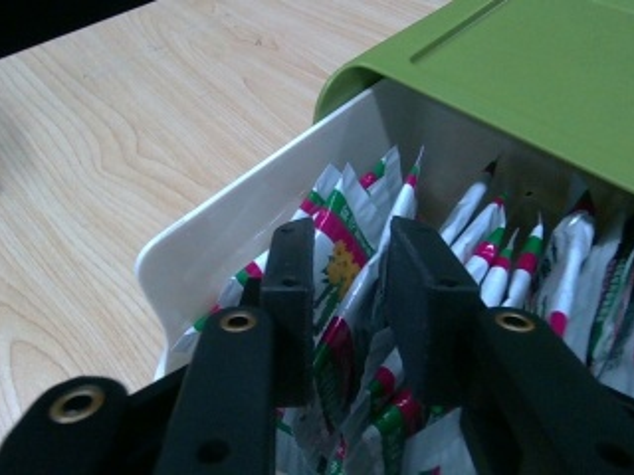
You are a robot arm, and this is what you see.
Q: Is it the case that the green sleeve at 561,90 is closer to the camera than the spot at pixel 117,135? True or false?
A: true
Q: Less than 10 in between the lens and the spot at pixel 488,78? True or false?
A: true
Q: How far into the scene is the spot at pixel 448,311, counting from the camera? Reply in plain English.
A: The camera sees the spot at pixel 448,311 at a depth of 7.5 cm.
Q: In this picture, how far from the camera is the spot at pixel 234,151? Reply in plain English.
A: The distance between the lens and the spot at pixel 234,151 is 30.0 cm.
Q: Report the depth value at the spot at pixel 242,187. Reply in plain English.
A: The spot at pixel 242,187 appears at a camera distance of 12.0 cm.
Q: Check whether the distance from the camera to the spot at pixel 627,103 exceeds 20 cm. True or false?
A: false
